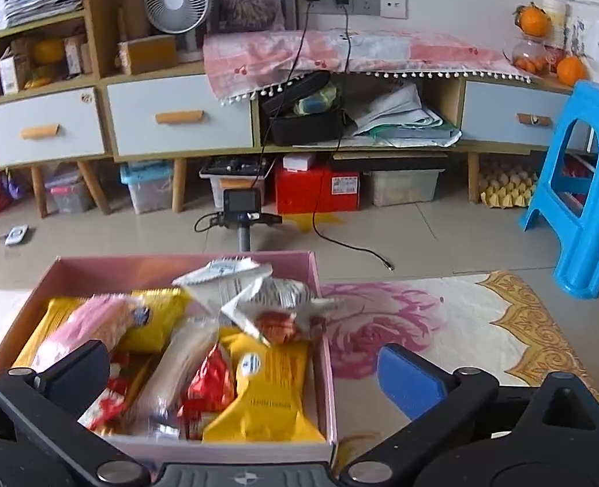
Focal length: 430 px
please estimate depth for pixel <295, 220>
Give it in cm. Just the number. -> 114.6
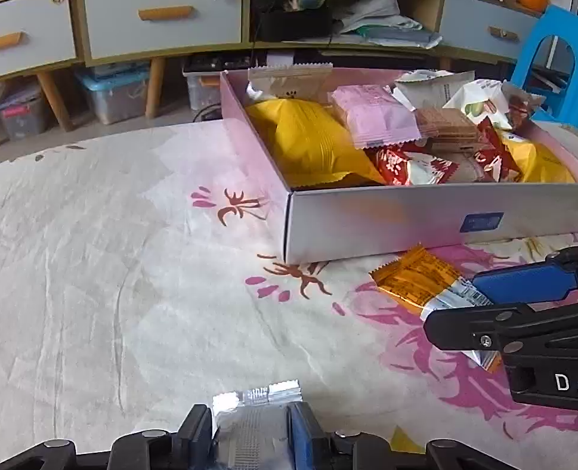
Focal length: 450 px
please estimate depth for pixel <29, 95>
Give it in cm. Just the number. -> 96.5
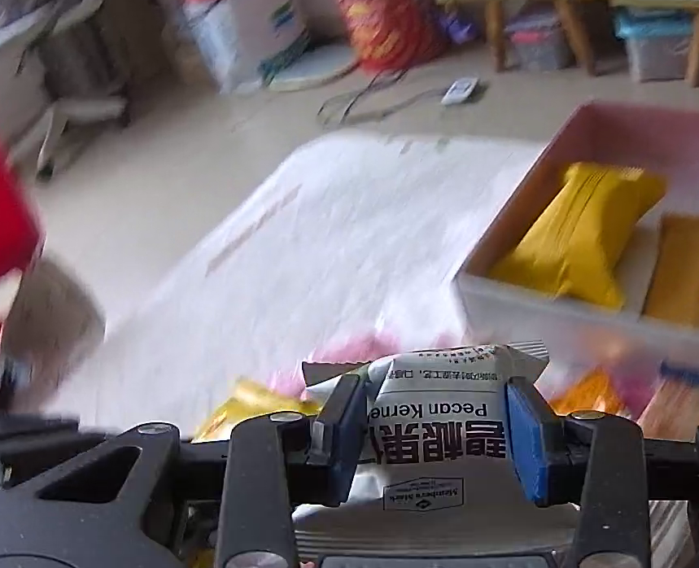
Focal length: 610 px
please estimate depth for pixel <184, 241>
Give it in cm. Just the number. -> 125.6
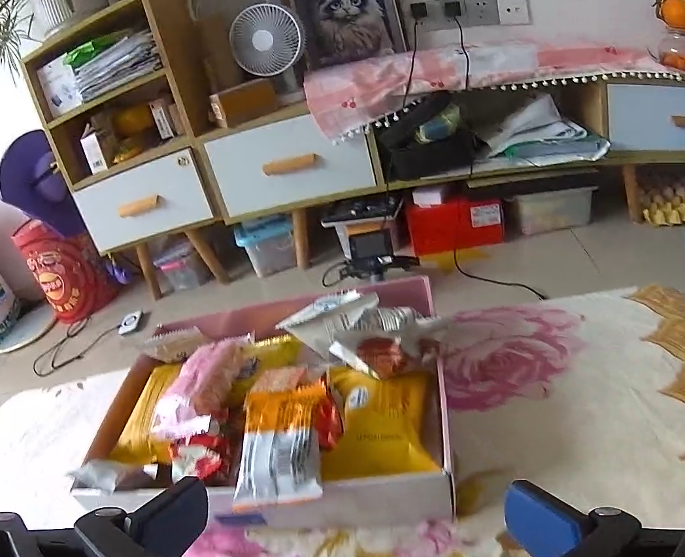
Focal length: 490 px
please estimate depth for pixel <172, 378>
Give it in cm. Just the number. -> 35.5
